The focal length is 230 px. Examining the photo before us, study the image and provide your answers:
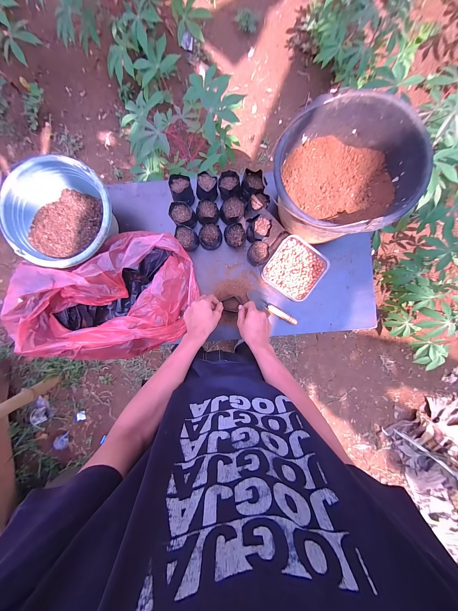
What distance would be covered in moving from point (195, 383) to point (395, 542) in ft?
1.071

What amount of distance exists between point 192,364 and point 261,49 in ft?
6.414

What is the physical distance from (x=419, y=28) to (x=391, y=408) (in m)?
2.027

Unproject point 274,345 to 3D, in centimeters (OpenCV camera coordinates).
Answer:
(29.3, 26.0, 145.3)

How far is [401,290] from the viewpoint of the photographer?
3.911 ft

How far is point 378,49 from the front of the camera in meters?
1.123

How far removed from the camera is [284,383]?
1.484 ft

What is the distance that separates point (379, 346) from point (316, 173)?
1350 millimetres

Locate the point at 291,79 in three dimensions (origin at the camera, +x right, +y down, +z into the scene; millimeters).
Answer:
(383, -1382, 1379)

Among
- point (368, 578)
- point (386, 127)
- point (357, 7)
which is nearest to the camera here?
point (368, 578)

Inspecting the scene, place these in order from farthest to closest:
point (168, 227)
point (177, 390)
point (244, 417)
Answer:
1. point (168, 227)
2. point (177, 390)
3. point (244, 417)

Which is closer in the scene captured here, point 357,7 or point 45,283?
point 45,283

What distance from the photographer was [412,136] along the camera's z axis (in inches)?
19.04

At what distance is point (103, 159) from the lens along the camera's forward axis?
1409 millimetres

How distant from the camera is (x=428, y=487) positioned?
5.110 feet

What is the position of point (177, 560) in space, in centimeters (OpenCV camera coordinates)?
(-4.0, 19.9, 17.6)

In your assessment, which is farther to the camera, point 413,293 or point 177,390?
point 413,293

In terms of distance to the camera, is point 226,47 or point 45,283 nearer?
point 45,283

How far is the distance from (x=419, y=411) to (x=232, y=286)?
173.9 centimetres

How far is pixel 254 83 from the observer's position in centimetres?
141.6

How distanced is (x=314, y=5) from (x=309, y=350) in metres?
1.985

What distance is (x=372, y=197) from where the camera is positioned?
55.0cm

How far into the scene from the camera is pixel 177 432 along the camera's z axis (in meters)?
0.317
